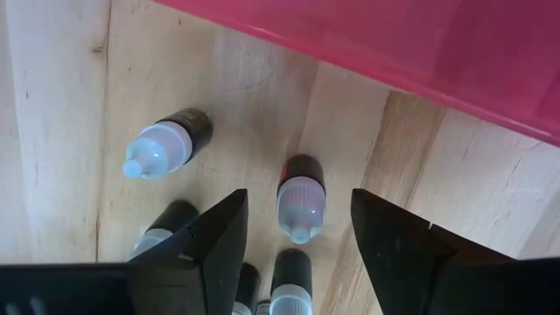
Does the red tray @ (465, 52) sit on the left-hand side of the gripper in this picture? Answer yes or no. No
gripper to the small bottle @ (170, 141): go left or go right? Left, I think.
What is the forward (approach-axis) distance from the jaw tips to the red tray @ (465, 52)? A rough figure will do. 2 cm ahead.
